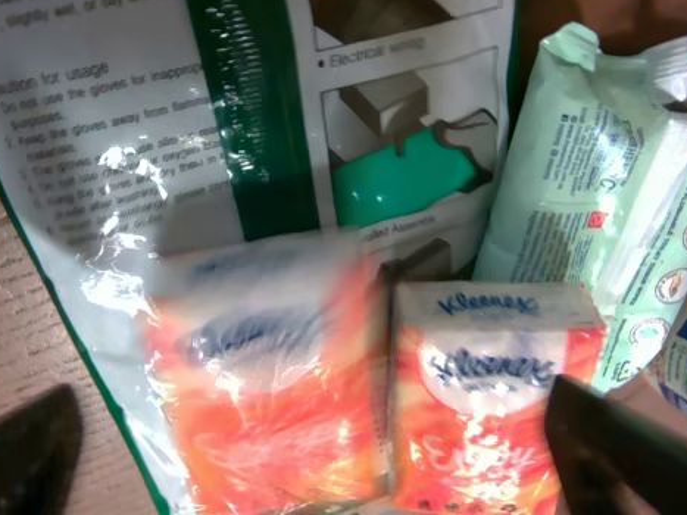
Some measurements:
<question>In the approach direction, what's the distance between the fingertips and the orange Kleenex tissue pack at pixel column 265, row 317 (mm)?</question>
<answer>17</answer>
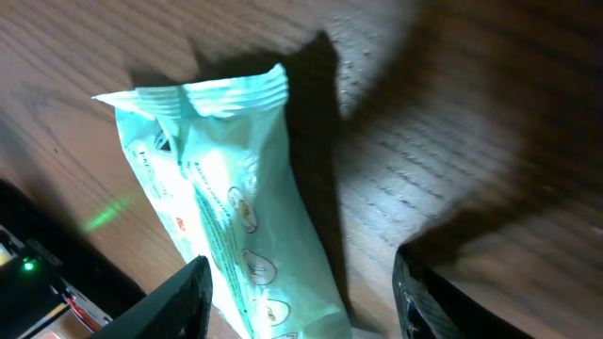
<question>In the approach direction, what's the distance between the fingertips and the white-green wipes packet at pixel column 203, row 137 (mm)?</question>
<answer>8</answer>
